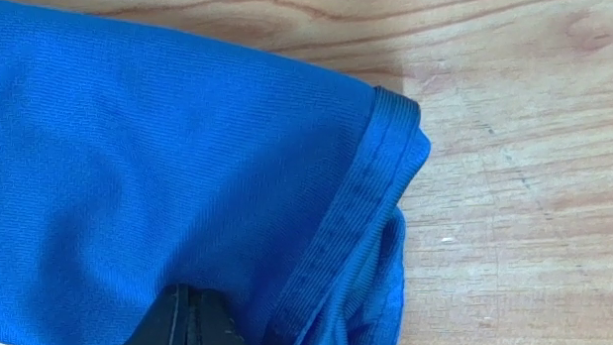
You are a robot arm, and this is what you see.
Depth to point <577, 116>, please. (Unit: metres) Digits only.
0.140
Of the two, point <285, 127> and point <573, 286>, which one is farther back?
point <573, 286>
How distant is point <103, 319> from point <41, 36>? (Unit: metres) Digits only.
0.063
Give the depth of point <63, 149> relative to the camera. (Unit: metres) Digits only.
0.128
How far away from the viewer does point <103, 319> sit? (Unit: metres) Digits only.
0.138
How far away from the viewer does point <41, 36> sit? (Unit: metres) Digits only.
0.123
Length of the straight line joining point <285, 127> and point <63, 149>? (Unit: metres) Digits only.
0.047
